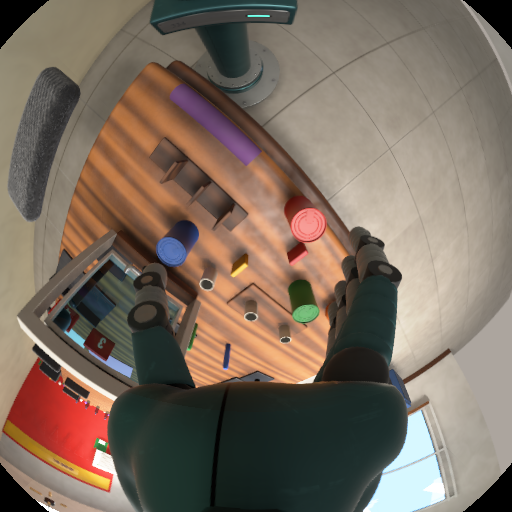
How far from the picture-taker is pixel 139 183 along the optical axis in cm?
39.5

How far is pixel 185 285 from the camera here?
0.512 metres

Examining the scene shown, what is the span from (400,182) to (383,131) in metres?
0.377

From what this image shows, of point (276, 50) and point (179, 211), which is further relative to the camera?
point (276, 50)

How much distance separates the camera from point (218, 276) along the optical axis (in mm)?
523

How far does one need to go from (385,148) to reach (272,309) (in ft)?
4.024

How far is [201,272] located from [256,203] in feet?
0.774

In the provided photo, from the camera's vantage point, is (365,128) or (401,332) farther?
(401,332)

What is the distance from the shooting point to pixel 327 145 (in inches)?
39.01

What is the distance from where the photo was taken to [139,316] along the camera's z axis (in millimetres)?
88

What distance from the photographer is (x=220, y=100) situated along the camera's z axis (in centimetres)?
34.8

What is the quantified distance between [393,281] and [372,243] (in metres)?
0.038

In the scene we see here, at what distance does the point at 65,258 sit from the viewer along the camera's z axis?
1.599ft

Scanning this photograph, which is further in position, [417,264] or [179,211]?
[417,264]

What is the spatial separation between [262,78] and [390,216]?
48.43 inches

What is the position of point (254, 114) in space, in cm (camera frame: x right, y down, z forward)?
(-0.8, -79.1, 91.5)

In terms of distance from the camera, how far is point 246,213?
42.7 centimetres

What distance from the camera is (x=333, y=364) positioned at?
4.3 cm

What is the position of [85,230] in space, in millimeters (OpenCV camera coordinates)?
(-528, -79, 451)

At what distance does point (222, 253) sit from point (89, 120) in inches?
59.62

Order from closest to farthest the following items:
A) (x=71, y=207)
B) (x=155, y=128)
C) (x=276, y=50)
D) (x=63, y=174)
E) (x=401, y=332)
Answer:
(x=155, y=128), (x=71, y=207), (x=276, y=50), (x=63, y=174), (x=401, y=332)

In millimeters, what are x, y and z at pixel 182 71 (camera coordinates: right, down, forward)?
(-174, -437, 301)

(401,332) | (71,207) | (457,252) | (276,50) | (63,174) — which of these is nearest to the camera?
(71,207)
